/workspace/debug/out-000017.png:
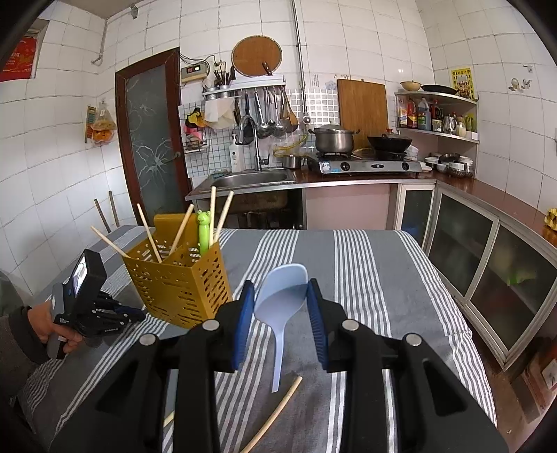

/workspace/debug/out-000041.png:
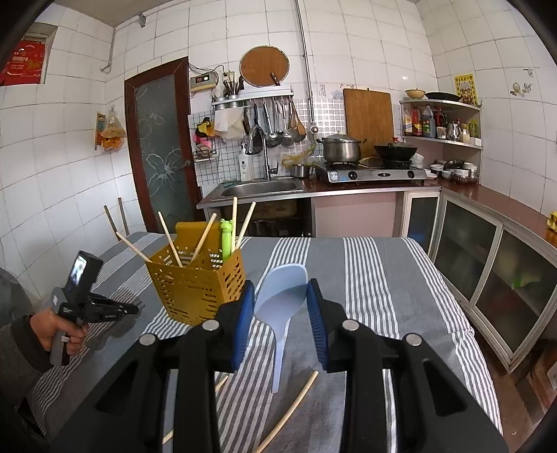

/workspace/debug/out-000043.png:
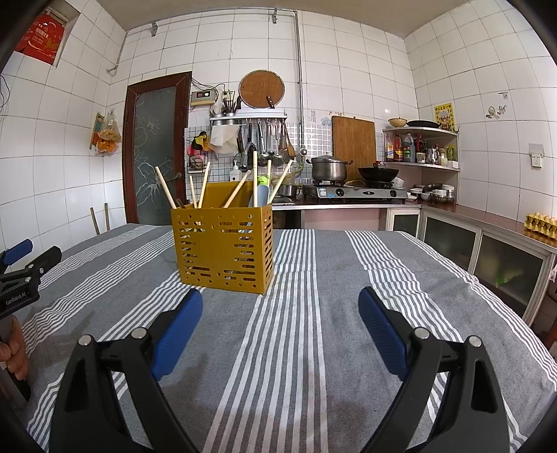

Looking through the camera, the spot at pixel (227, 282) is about 0.316 m away.
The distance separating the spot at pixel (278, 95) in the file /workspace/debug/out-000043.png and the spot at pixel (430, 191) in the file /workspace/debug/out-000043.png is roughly 1.574 m.
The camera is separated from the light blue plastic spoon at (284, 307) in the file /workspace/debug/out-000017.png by 0.123 m.
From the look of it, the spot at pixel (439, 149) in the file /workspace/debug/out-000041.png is 1.519 m from the camera.
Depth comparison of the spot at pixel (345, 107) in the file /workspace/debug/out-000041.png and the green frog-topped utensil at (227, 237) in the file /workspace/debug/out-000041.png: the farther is the spot at pixel (345, 107) in the file /workspace/debug/out-000041.png.
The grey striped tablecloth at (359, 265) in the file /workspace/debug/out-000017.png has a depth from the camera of 0.410 m.
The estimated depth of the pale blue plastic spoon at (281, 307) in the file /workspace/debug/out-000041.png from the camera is 0.123 m.
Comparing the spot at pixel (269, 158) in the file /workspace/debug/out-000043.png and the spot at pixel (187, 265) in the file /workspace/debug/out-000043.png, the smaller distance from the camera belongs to the spot at pixel (187, 265) in the file /workspace/debug/out-000043.png.
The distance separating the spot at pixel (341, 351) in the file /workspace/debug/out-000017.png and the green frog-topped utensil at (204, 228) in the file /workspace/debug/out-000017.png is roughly 0.254 m.
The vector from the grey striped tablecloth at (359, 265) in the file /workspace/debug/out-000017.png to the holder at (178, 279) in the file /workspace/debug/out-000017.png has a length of 0.334 m.
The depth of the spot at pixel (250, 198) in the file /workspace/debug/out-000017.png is 1.148 m.
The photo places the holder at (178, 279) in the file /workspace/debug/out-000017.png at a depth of 0.247 m.
